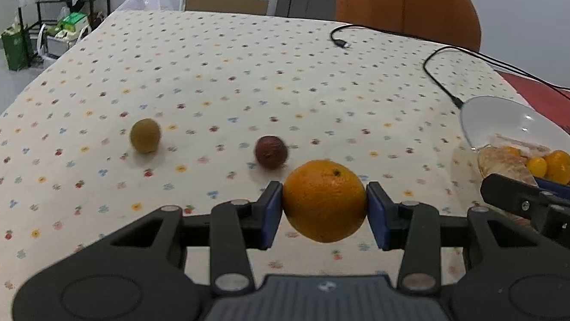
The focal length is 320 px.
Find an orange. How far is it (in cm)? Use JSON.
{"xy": [323, 195], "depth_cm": 13.3}
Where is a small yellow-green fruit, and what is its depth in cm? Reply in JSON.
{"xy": [145, 135], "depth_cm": 21.4}
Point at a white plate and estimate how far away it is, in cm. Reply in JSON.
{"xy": [485, 116], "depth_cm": 33.5}
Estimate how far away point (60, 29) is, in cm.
115.6
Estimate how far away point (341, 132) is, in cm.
30.1
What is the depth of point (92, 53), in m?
0.319
